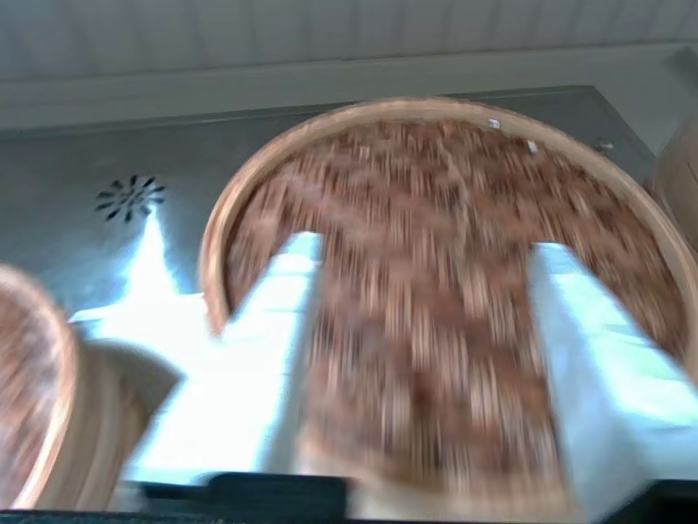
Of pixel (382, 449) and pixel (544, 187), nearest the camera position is pixel (382, 449).
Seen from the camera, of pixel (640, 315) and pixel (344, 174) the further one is pixel (344, 174).
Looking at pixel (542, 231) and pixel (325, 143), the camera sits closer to pixel (542, 231).
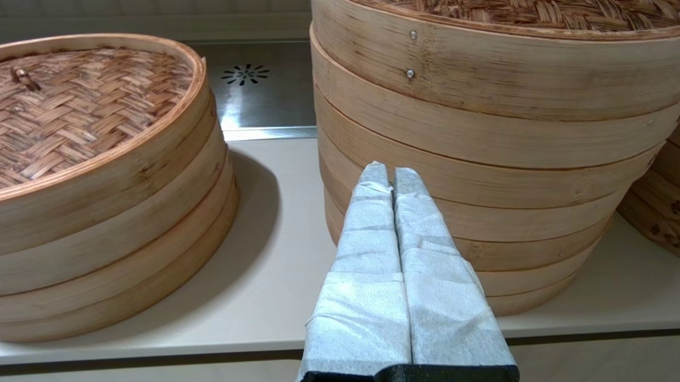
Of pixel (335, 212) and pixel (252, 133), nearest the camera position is pixel (335, 212).
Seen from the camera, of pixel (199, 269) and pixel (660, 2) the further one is pixel (199, 269).
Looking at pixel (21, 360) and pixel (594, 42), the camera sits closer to pixel (594, 42).
